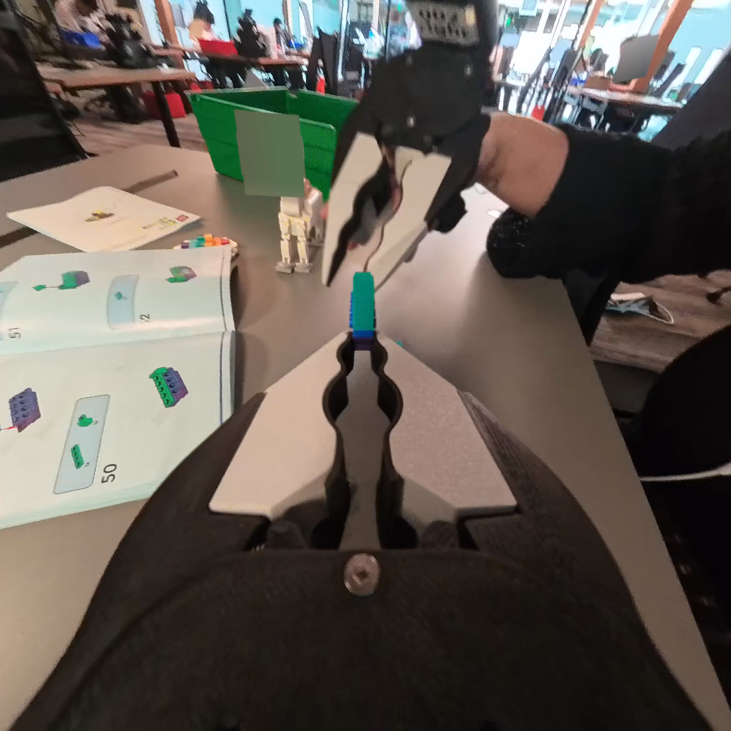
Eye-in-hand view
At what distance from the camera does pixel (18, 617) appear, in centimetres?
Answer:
Approx. 12.4 centimetres.
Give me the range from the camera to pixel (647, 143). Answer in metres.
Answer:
Approx. 0.272 metres.
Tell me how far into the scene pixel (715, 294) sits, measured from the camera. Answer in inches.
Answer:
Approx. 75.2 inches.
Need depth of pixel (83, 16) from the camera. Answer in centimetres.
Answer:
Approx. 374.0 centimetres.
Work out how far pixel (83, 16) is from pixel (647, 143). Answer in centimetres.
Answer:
Approx. 648.8 centimetres.
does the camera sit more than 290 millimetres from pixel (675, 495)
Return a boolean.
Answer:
False
